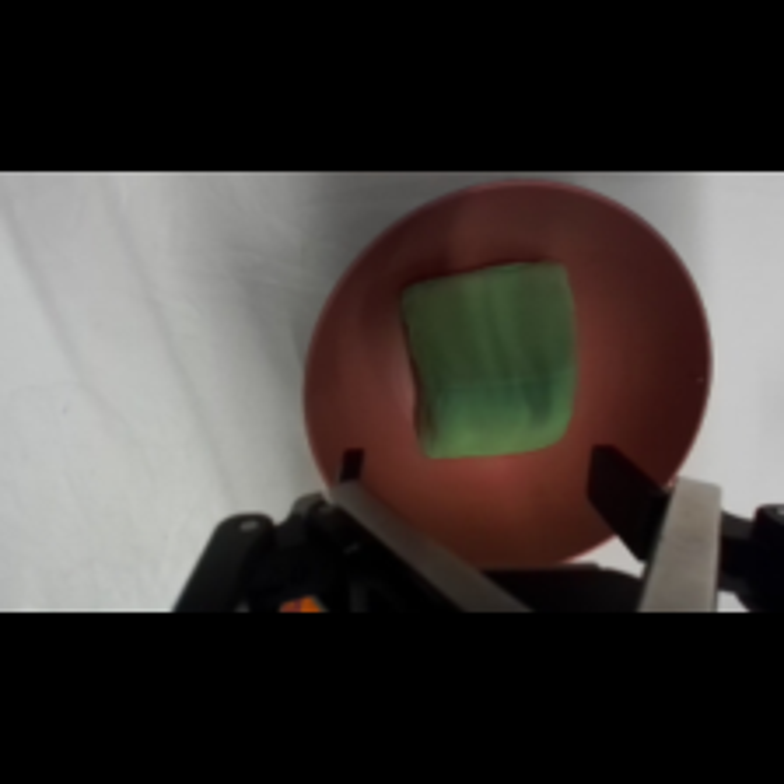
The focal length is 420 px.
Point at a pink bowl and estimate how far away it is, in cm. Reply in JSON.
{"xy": [358, 351], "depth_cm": 20.6}
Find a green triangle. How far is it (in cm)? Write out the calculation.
Location: (495, 362)
Edge pixels: (481, 272), (508, 451)
Size in the image = √((508 - 481)² + (451 - 272)²) = 181 px
Actual size ≈ 8.4 cm
Distance from the camera = focal length · actual size / size in the image = 420 · 8.4 / 181 = 19.5 cm
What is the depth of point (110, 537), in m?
0.251
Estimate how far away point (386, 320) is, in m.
0.210
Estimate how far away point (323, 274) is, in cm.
21.6
